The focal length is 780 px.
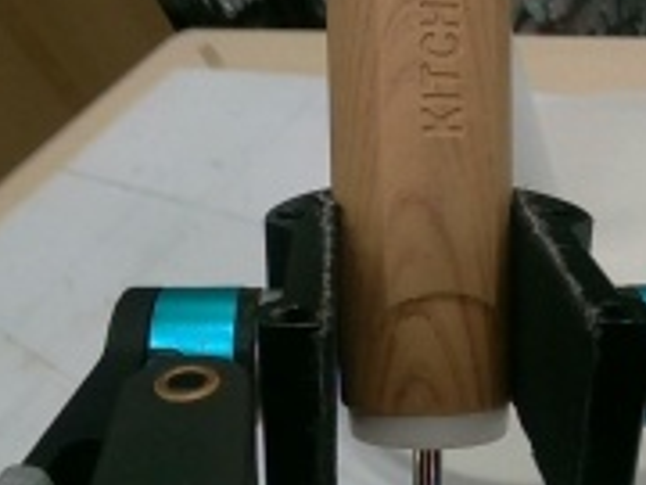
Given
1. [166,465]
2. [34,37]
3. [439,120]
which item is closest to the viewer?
[166,465]

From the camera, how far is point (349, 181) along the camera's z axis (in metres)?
0.096

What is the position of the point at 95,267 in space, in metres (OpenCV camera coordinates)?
(-0.141, 0.015, 0.486)

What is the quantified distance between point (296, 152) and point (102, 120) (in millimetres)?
270

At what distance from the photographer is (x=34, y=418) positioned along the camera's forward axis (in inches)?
15.89

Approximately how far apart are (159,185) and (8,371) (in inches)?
6.08

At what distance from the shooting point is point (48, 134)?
207.2cm

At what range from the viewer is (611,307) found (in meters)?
0.071

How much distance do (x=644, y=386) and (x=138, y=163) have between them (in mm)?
525

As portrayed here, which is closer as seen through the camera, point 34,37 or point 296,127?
point 296,127

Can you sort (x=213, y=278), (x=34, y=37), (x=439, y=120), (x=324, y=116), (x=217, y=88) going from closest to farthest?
1. (x=439, y=120)
2. (x=213, y=278)
3. (x=324, y=116)
4. (x=217, y=88)
5. (x=34, y=37)

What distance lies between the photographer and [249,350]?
3.00 inches

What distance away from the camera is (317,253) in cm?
8.4

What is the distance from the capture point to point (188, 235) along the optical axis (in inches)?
18.36

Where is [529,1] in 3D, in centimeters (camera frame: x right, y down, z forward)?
(45.5, -53.0, 169.6)

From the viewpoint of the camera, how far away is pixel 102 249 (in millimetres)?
499

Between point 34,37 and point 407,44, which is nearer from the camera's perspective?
point 407,44

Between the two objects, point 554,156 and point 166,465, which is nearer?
point 166,465

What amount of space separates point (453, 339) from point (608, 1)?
1697mm

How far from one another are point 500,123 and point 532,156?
0.637 feet

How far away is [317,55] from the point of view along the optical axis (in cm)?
58.2

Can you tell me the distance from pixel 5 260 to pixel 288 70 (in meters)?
0.243

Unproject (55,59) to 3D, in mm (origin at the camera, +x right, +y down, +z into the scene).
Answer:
(-694, -477, 2034)
